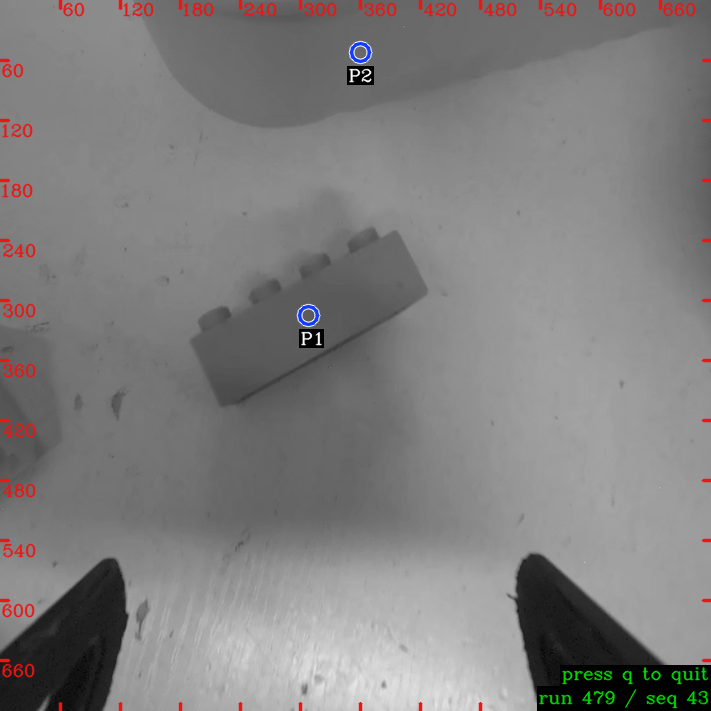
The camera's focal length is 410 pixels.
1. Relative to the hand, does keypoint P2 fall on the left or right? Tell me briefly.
Pretty sure it's right.
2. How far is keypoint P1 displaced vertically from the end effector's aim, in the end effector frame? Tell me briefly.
Estimate: 0.046m up.
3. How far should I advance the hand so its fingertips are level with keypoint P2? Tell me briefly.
Estimated 0.069m.
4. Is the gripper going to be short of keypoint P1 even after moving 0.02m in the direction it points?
yes
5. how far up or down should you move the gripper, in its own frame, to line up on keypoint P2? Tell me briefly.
You need 0.105m up.
